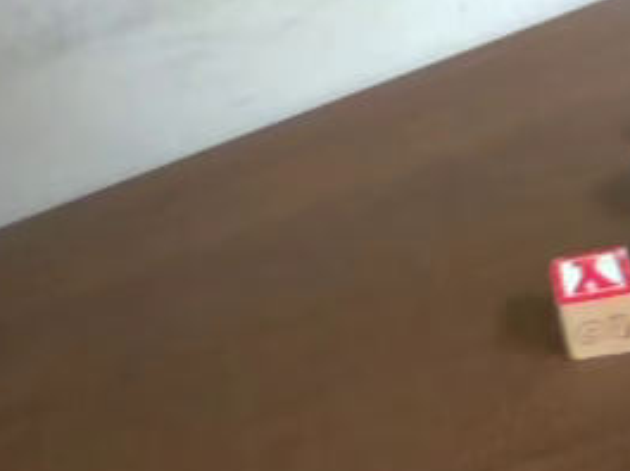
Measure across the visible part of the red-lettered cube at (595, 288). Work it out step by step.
True span: about 4.1 cm
Edge pixels: (589, 252), (608, 352)
Span in pixels = sqrt((608 - 589)^2 + (352 - 252)^2) = 102 px
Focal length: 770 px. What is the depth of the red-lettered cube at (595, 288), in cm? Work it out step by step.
Distance from the camera = focal length * true span / span in pixels = 770 * 4.1 / 102 = 31.0 cm
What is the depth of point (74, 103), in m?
0.62
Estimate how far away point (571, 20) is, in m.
0.59
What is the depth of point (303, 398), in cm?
35.6
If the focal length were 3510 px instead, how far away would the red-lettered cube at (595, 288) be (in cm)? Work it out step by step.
Distance from the camera = focal length * true span / span in pixels = 3510 * 4.1 / 102 = 141.1 cm
